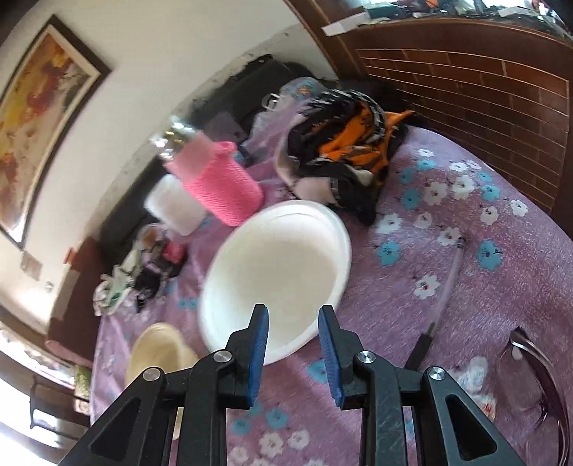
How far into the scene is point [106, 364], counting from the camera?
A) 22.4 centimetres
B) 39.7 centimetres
B
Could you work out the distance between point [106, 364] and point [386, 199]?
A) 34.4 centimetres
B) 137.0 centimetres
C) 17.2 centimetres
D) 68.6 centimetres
D
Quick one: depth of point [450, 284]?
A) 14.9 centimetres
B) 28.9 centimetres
A
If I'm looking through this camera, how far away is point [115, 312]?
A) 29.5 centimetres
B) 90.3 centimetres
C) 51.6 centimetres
C
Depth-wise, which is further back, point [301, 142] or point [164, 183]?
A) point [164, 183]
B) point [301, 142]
A
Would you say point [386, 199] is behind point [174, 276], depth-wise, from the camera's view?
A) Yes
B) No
B
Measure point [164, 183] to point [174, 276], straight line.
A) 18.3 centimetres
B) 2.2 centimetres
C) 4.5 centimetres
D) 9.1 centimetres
A
